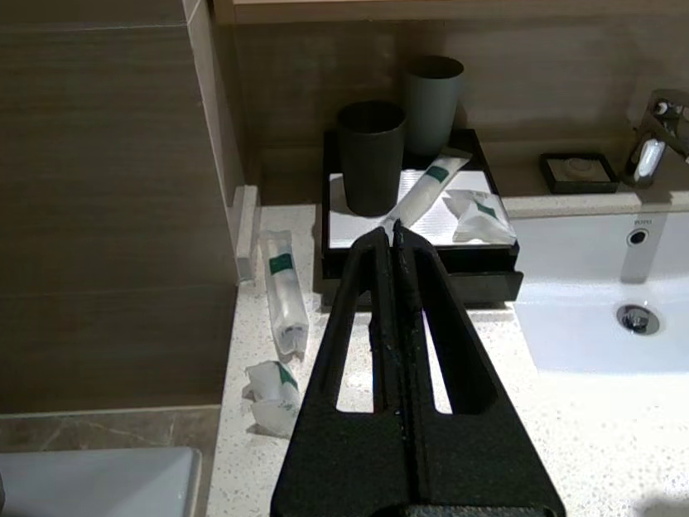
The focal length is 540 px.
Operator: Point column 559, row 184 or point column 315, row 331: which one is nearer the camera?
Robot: Point column 315, row 331 is in front.
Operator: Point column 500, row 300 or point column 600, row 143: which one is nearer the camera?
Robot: Point column 500, row 300 is in front.
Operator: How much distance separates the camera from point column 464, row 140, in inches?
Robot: That's 29.5 inches.
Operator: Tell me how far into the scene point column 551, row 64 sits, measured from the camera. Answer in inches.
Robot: That's 28.7 inches.
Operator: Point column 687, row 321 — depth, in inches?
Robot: It's 30.3 inches away.
